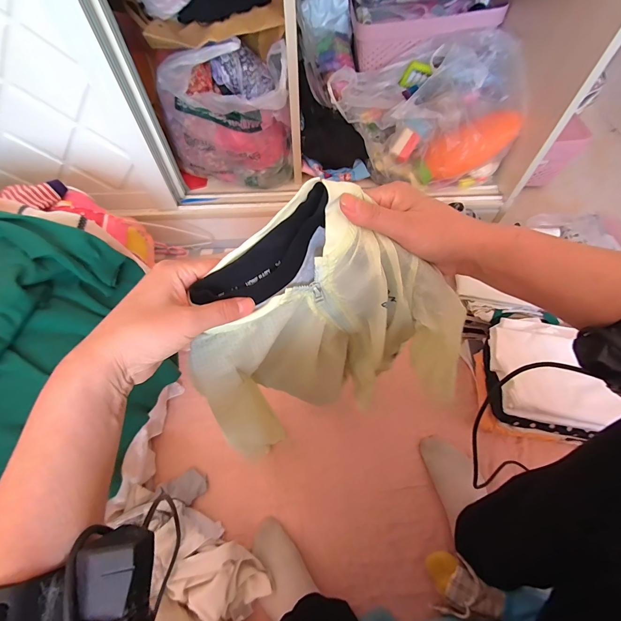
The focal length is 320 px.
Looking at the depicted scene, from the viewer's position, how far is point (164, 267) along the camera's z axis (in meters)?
0.24

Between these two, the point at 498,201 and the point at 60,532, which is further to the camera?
the point at 498,201

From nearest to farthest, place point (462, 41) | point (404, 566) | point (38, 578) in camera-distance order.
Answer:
point (38, 578)
point (404, 566)
point (462, 41)

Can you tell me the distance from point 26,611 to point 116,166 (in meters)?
0.78

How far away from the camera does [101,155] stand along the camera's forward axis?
68.9 cm

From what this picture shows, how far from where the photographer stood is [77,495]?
0.604 ft

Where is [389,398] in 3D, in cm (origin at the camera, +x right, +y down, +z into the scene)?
(15.9, 17.9, 64.2)

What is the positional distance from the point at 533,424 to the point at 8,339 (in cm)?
83.4

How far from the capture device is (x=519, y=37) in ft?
2.34

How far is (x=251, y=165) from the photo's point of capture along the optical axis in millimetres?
776

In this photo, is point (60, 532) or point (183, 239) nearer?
point (60, 532)

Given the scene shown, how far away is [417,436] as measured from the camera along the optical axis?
62.1 centimetres

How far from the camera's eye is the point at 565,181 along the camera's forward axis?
0.98m

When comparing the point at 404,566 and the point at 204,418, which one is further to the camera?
the point at 204,418

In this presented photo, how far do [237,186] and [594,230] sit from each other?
33.89 inches

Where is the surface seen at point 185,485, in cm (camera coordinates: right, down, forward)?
(-22.6, 31.6, 57.4)

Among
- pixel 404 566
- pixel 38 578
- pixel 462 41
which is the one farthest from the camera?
pixel 462 41

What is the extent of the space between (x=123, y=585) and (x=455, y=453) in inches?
22.83

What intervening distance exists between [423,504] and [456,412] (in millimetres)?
183

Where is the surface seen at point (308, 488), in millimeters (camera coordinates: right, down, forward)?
(-4, 334, 598)

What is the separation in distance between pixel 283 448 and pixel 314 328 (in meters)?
0.39

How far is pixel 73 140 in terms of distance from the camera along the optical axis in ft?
2.17

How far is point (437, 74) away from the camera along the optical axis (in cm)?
72.3
